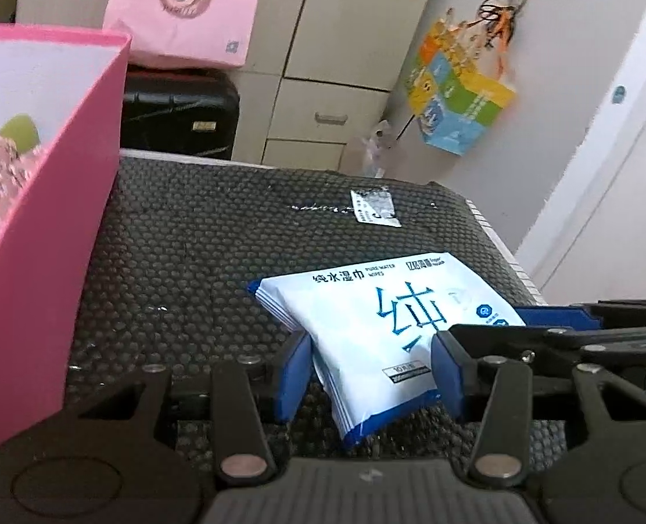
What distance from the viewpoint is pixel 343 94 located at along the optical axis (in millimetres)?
1158

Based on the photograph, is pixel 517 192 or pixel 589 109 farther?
pixel 517 192

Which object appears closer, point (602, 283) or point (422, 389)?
point (422, 389)

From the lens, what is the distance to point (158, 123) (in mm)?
789

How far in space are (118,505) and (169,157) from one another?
353 mm

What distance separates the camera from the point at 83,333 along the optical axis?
208mm

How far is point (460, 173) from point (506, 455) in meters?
0.959

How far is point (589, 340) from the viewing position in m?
0.122

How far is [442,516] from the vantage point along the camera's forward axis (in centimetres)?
4.8

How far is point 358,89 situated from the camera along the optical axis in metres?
1.161

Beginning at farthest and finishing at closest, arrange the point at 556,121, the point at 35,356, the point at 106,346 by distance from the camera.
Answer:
the point at 556,121
the point at 106,346
the point at 35,356

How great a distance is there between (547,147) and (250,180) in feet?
2.011

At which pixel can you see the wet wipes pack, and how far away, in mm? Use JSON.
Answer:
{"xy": [363, 328], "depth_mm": 174}

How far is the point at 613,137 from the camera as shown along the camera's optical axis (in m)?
0.642

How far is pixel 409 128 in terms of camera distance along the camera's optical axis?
1139mm

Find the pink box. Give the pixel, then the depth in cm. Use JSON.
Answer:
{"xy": [32, 253], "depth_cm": 12.8}

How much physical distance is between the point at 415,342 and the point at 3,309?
0.152 metres

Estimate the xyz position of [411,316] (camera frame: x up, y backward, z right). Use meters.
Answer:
(-0.024, -0.185, 0.038)

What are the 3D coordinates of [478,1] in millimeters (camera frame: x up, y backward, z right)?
(630, -862, 364)
